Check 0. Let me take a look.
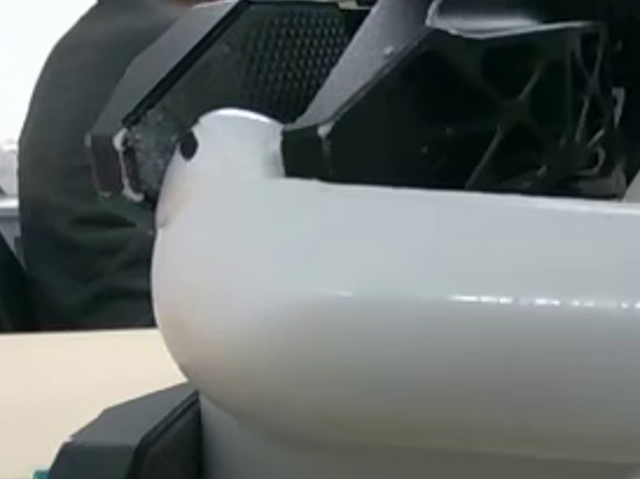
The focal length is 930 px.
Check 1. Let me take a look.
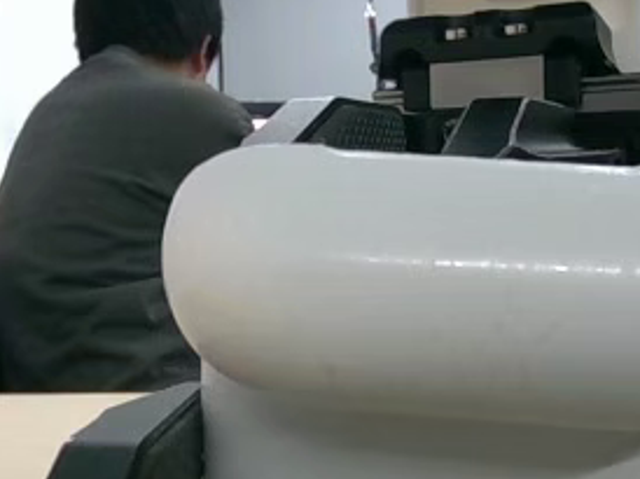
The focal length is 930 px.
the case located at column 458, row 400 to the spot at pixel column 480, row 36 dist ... 4 inches.
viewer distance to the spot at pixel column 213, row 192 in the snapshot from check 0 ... 3 inches.
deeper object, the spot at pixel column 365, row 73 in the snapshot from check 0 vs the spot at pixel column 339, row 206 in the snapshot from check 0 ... The spot at pixel column 365, row 73 in the snapshot from check 0.
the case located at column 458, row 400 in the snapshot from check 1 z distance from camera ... 3 inches.
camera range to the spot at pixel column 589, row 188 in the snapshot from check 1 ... 3 inches.
